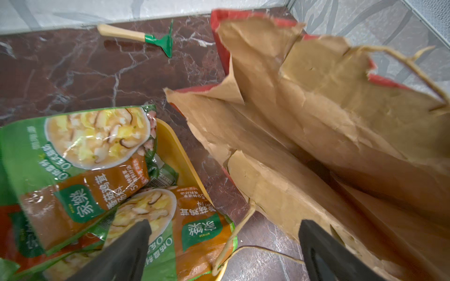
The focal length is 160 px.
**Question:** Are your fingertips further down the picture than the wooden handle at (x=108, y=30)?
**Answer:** Yes

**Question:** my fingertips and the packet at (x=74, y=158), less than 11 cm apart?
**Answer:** No

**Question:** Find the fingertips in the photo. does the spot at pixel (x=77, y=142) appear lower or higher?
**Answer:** Higher

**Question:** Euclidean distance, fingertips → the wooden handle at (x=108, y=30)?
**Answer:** 0.431 m

